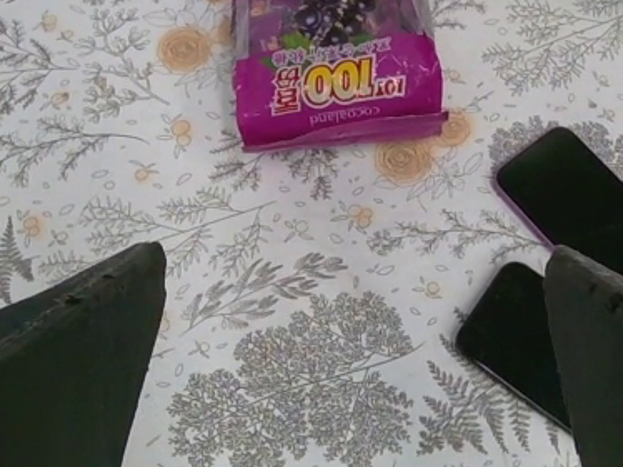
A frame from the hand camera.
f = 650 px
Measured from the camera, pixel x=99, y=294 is 11.6 cm away.
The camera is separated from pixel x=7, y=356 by 8.8 cm.
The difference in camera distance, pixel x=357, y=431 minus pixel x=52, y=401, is 29.4 cm.
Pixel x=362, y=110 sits 39.3 cm from the camera.
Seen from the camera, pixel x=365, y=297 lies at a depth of 41.8 cm.
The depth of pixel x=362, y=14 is 39.4 cm.
